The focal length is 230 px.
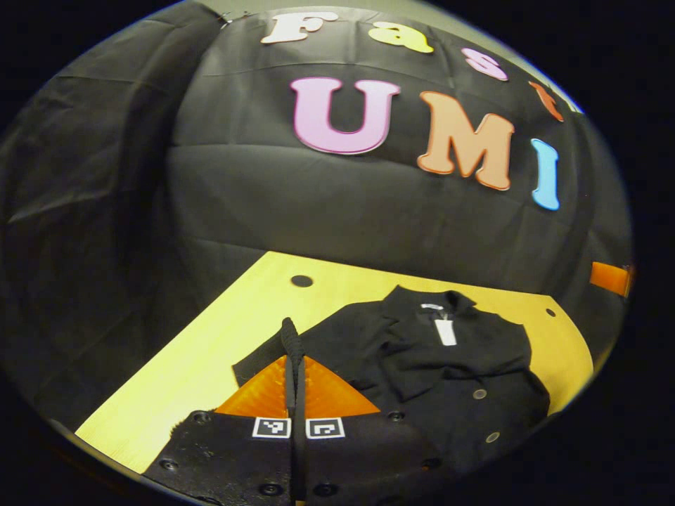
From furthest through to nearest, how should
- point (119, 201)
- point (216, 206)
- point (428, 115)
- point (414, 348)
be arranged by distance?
point (216, 206)
point (428, 115)
point (119, 201)
point (414, 348)

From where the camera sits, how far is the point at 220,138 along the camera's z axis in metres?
0.522

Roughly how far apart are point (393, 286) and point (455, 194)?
13.74 inches

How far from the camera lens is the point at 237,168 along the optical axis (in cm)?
55.4

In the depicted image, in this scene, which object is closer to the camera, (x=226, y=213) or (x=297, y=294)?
(x=297, y=294)

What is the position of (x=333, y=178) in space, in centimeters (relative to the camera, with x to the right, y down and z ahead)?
(-0.5, -22.4, 56.5)

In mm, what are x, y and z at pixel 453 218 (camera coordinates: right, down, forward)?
(346, -112, 590)

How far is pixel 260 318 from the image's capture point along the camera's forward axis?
0.335 meters

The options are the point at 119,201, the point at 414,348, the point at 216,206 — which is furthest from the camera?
the point at 216,206

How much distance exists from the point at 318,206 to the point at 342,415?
1.880 feet

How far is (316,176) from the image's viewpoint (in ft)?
1.849

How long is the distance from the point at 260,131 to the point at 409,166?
0.428m

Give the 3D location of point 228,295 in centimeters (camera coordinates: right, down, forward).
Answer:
(-20.4, 9.2, 37.6)

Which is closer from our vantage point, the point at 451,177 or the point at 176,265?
the point at 451,177

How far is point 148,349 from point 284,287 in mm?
552

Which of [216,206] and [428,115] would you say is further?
[216,206]

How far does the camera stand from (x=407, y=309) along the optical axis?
0.405m

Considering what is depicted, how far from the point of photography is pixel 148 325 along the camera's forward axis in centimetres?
48.0

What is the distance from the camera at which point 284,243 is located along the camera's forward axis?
63.9 centimetres

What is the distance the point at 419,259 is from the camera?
64.6 cm

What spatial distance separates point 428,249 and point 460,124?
0.444 meters

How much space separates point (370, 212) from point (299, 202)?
19.7 cm

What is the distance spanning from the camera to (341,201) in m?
0.588
